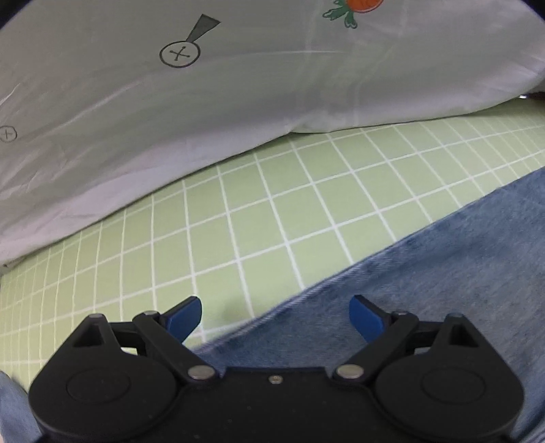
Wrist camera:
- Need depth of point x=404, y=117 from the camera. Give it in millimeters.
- approximately 223 mm
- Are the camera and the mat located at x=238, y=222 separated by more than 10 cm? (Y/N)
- Y
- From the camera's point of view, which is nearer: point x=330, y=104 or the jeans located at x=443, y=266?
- the jeans located at x=443, y=266
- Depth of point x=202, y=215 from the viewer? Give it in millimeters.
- approximately 208 mm
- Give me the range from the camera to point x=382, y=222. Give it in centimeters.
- approximately 17.9 cm
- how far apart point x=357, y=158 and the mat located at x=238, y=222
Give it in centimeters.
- approximately 11.9 cm
